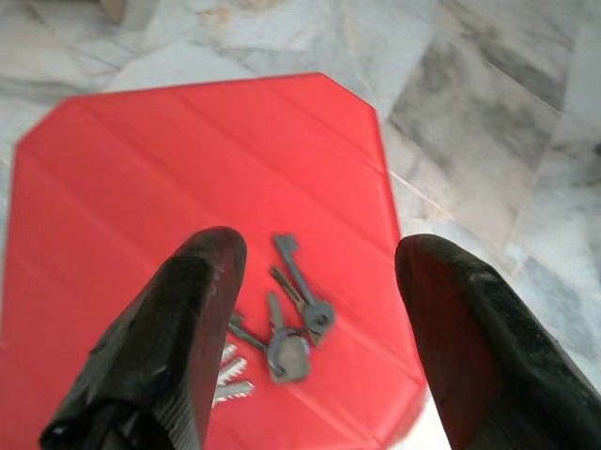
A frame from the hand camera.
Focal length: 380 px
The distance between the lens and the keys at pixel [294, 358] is 21.0 cm.
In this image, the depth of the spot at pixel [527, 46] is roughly 82.4 cm.
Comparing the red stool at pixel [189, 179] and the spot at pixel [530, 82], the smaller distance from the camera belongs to the red stool at pixel [189, 179].
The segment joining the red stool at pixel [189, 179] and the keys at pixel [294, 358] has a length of 13.5 cm.
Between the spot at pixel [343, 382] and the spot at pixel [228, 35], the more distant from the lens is the spot at pixel [228, 35].
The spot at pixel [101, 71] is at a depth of 80.0 cm.
